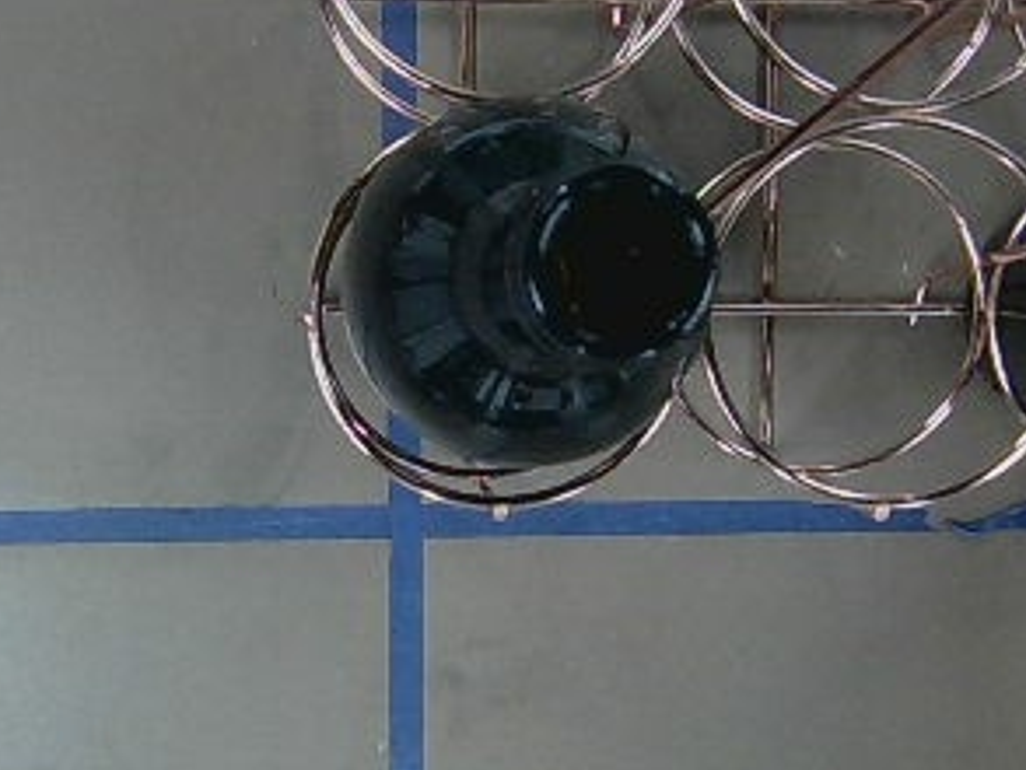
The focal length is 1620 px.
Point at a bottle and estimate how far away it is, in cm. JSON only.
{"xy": [527, 264], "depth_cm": 21.5}
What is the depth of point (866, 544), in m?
0.478
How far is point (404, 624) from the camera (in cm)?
47.6
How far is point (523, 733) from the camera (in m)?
0.480
